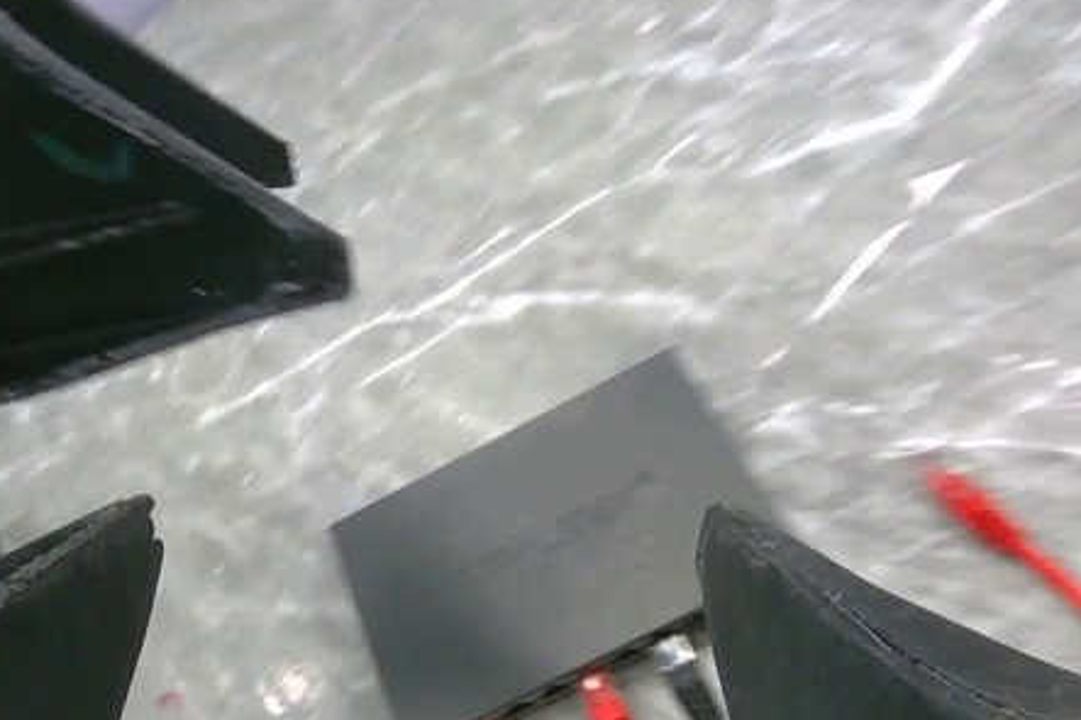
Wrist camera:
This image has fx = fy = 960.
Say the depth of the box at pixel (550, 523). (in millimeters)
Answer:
367 millimeters.
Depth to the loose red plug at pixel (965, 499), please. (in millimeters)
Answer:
340 millimeters.
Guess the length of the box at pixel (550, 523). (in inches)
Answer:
6.2 inches.
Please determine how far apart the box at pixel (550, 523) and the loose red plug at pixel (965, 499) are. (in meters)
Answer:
0.148 meters.
